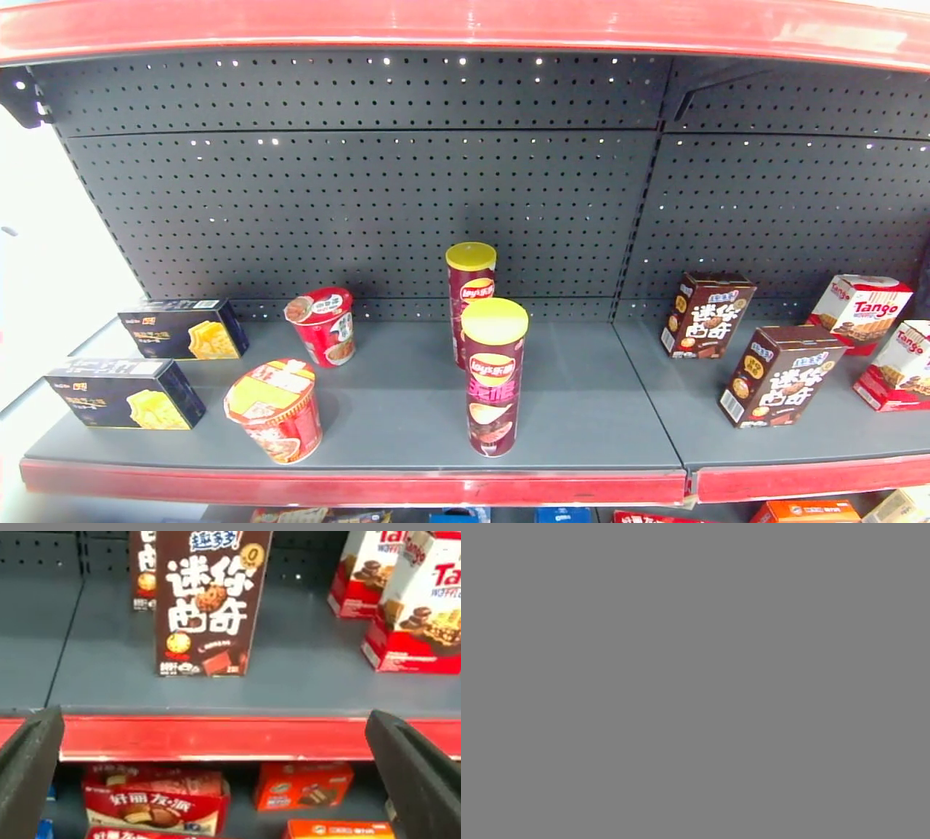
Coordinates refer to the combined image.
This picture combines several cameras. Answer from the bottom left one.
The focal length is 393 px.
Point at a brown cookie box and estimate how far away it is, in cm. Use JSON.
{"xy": [201, 592], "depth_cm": 34.0}
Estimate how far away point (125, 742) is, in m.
0.35
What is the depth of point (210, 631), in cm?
36.2
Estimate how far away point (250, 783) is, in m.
0.82
